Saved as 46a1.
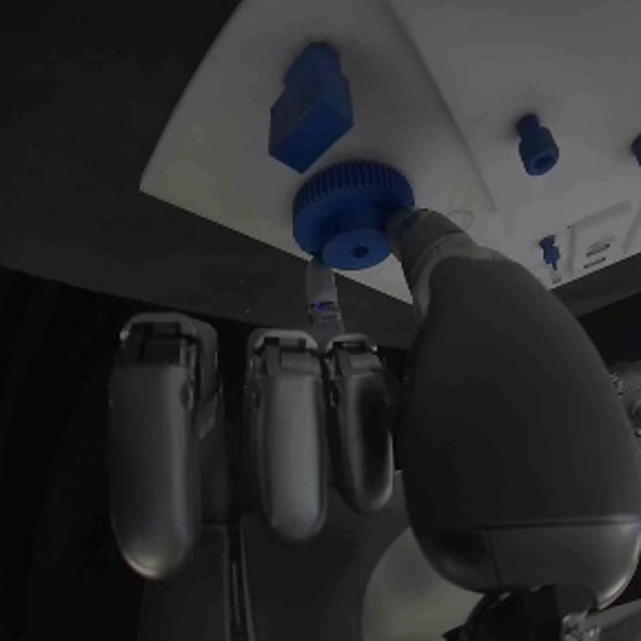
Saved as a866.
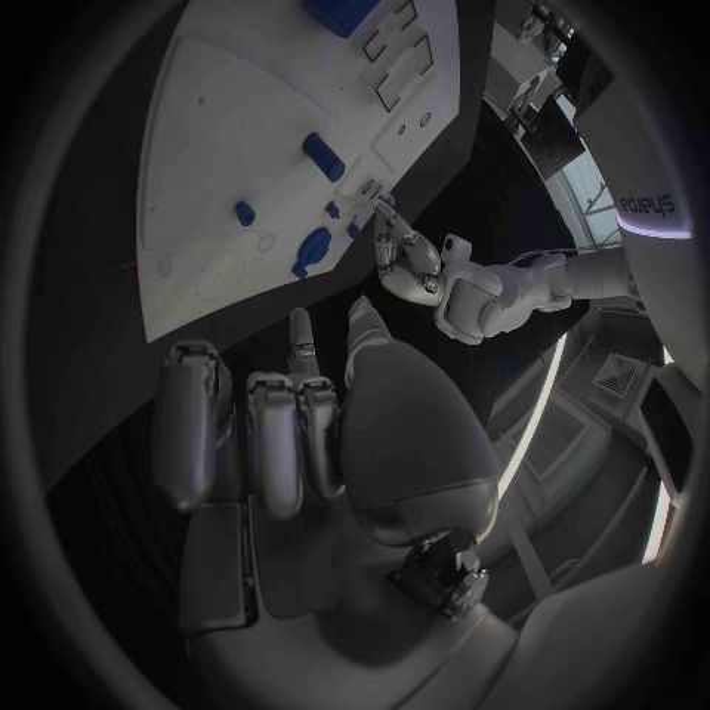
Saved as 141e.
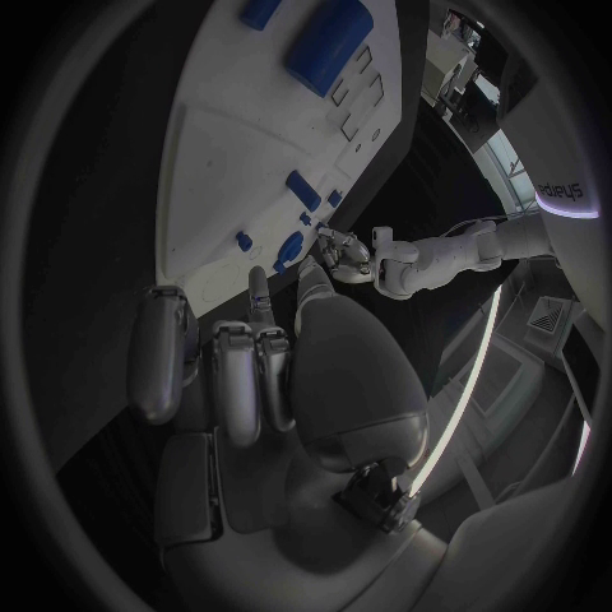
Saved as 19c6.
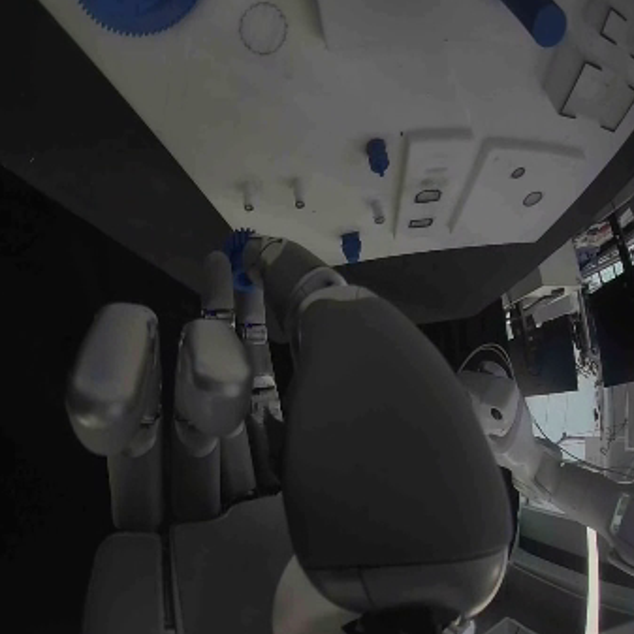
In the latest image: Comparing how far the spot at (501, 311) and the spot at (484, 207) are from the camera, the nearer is the spot at (484, 207).
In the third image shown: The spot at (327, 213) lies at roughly 36 centimeters from the camera.
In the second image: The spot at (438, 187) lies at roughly 53 centimeters from the camera.
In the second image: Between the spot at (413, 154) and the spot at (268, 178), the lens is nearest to the spot at (268, 178).
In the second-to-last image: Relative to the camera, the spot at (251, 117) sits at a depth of 9 centimeters.
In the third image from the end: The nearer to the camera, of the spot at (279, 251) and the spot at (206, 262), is the spot at (206, 262).
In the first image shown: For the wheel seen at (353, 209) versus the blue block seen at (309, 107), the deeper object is the wheel.
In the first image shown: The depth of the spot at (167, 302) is 23 centimeters.
